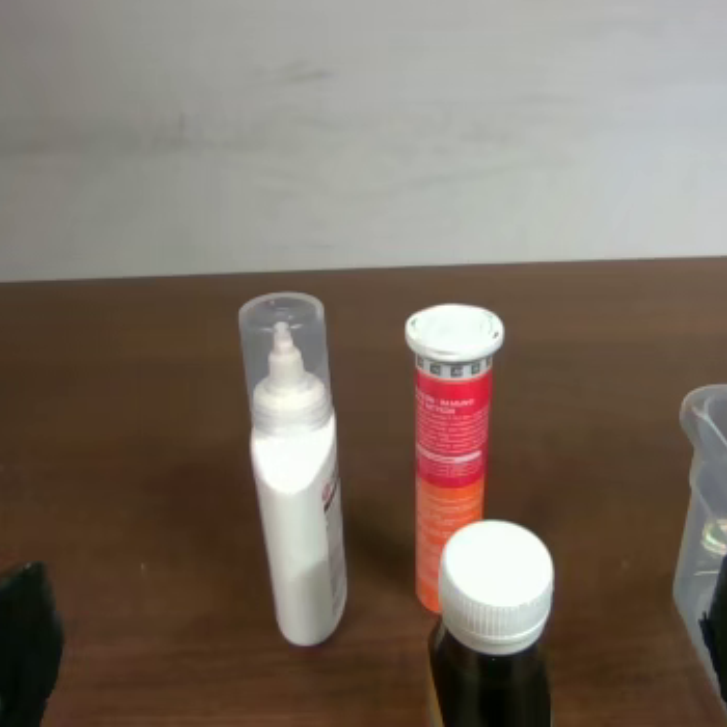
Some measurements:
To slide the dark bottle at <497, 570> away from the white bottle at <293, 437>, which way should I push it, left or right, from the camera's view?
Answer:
right
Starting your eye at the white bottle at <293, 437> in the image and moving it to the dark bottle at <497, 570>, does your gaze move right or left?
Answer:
right
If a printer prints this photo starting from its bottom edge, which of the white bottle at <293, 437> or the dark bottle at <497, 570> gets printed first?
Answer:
the dark bottle
